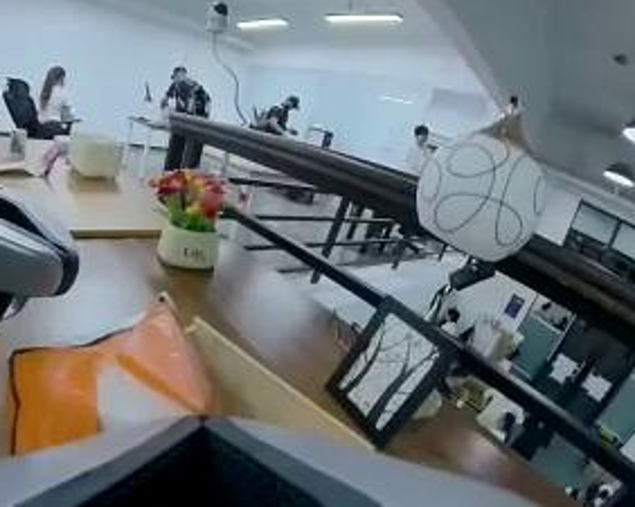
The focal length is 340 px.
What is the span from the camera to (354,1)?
4.350 metres

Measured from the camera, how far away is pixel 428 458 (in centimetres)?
40.6

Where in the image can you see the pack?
(86,384)

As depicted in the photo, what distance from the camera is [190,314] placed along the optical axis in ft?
1.650

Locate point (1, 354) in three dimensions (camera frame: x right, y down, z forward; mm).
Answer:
(-345, 119, 264)

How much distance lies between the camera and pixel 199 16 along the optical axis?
4794 millimetres

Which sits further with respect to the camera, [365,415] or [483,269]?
[483,269]

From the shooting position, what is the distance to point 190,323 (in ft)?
1.574

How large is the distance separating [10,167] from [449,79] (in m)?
5.315

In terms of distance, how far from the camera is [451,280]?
0.475 meters

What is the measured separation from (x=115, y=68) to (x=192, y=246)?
5224 mm

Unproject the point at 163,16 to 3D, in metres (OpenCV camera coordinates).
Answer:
(-2.231, -3.893, 4.465)

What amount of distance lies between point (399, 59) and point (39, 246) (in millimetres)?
5787

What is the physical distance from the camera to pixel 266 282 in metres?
0.714

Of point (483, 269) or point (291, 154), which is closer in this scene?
point (483, 269)

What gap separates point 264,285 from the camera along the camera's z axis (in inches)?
27.44

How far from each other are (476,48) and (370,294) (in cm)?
293.8

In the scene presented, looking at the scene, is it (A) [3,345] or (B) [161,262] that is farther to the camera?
(B) [161,262]
